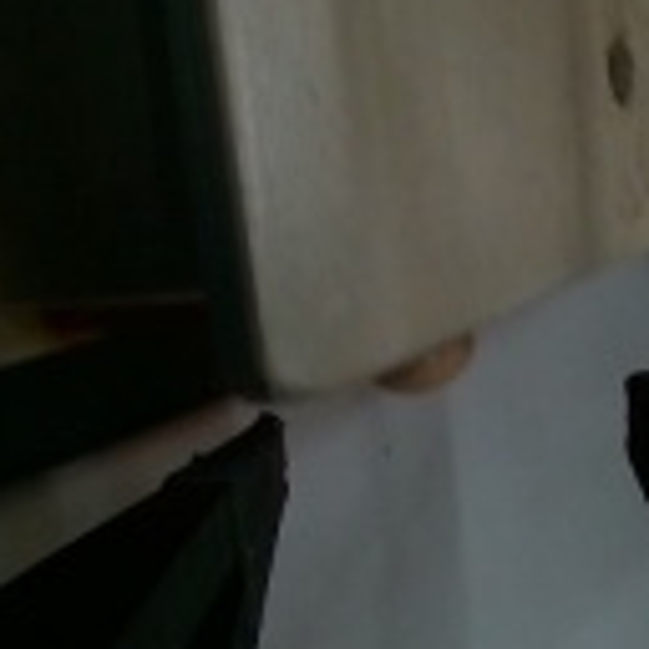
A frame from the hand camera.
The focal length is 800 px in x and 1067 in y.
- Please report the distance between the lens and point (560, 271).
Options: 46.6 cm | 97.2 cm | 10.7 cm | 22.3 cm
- 10.7 cm
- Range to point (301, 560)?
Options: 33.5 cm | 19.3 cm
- 19.3 cm
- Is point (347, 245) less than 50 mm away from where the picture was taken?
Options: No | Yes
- No
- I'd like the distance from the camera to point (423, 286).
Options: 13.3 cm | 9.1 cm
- 9.1 cm
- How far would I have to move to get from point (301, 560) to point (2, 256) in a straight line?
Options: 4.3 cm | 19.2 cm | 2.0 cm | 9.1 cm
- 9.1 cm
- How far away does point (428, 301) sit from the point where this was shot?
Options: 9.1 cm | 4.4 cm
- 9.1 cm
